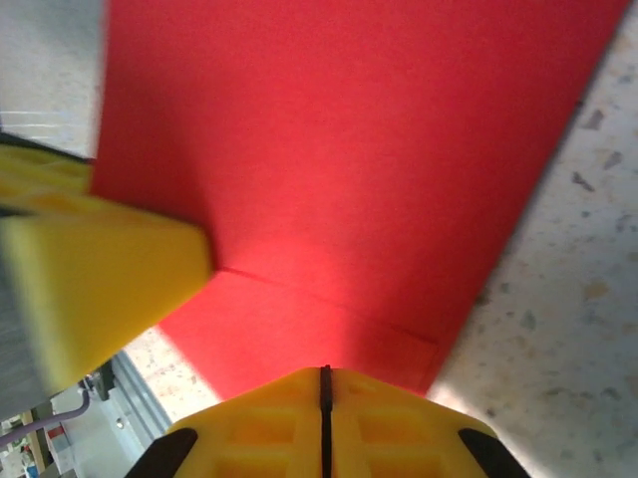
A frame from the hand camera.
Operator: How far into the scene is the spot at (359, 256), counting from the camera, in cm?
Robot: 8.9 cm from the camera.
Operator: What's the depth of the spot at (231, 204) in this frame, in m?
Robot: Depth: 0.092 m.
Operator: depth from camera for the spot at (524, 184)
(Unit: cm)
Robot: The spot at (524, 184) sits about 7.2 cm away.
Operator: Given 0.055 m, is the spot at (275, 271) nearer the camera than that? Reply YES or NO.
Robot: NO
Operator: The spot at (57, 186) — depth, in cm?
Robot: 8.8 cm.
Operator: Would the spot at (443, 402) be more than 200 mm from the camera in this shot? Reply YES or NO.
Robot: NO
